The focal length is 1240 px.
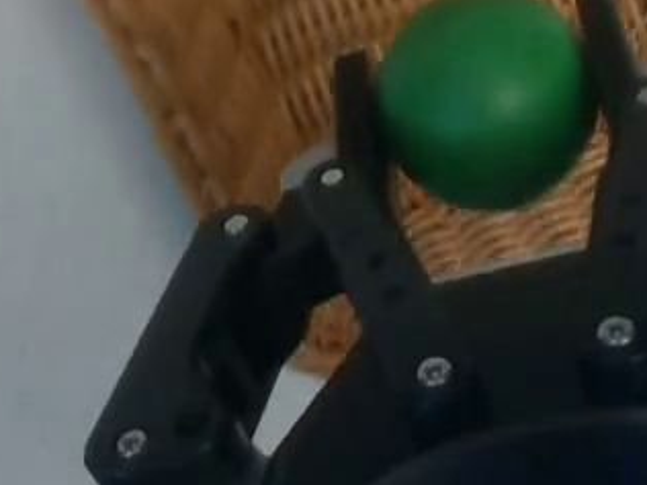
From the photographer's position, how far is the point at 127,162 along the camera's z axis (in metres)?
0.450

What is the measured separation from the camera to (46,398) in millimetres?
509

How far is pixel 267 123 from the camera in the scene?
421mm

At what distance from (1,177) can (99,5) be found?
0.120 metres

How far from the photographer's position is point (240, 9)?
1.340 ft

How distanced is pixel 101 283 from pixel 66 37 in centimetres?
10.3

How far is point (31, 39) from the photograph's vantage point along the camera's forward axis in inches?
16.57

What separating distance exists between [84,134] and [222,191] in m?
0.077

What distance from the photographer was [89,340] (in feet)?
1.623

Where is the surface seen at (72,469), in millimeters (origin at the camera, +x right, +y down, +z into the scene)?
(-107, 97, 533)

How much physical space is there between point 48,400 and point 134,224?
0.094 metres

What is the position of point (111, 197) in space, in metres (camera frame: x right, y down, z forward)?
(-0.078, -0.017, 0.458)

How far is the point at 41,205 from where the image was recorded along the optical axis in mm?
457

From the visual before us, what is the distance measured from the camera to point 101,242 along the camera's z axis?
46.8cm

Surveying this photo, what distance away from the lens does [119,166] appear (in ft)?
1.480

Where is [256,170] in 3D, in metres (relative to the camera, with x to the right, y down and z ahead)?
(-0.022, -0.024, 0.409)

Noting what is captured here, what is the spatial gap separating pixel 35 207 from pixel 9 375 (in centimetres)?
8.2
